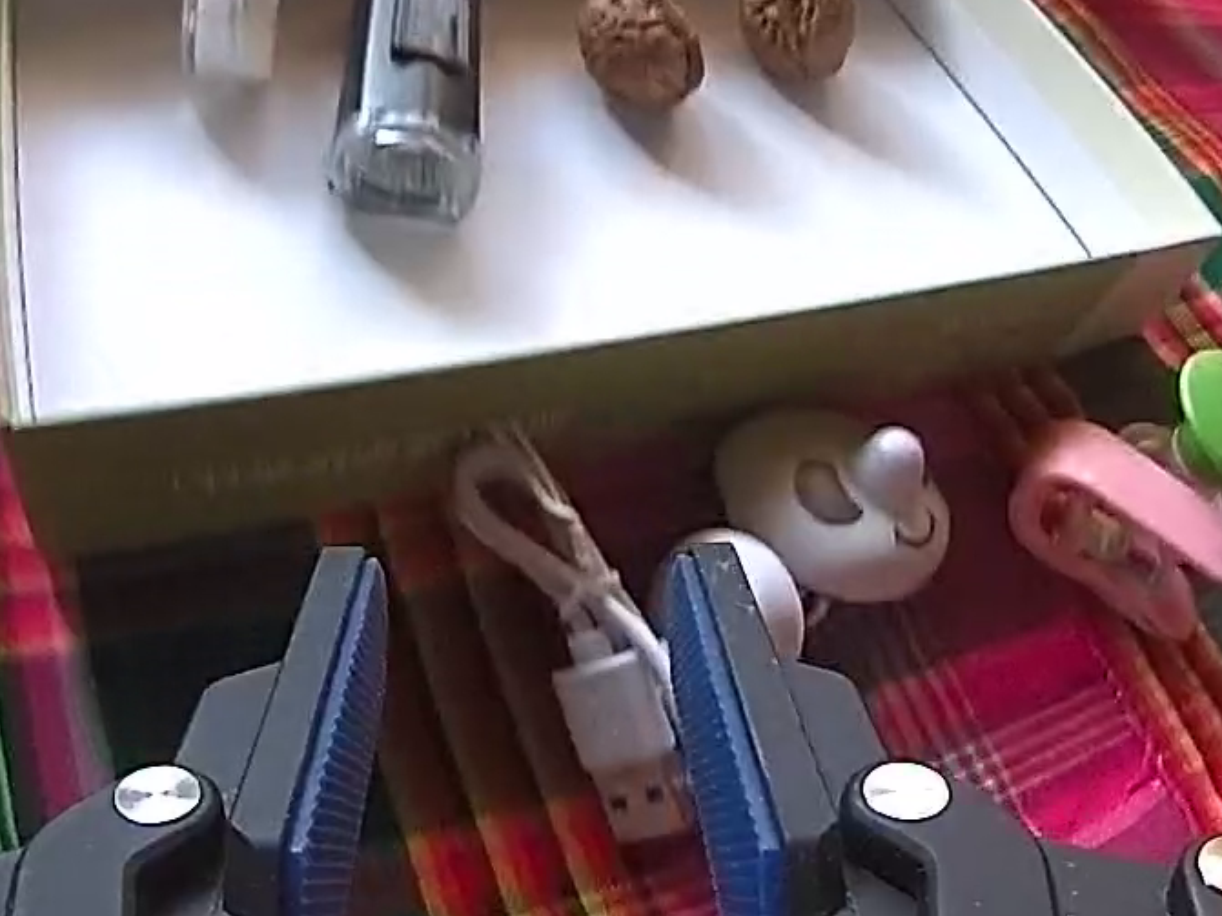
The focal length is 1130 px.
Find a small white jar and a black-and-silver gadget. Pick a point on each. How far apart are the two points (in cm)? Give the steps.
Small white jar: at (230, 2), depth ≈ 21.0 cm
Black-and-silver gadget: at (412, 111), depth ≈ 20.2 cm
Difference in the image plane ≈ 4.4 cm
Depth difference = 21.0 − 20.2 = 0.8 cm
Total distance = √(difference in the image plane² + depth difference²) = √(4.4² + 0.8²) = 4.5 cm
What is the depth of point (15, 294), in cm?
16.9
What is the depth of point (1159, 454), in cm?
20.3
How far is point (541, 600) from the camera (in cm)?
16.9
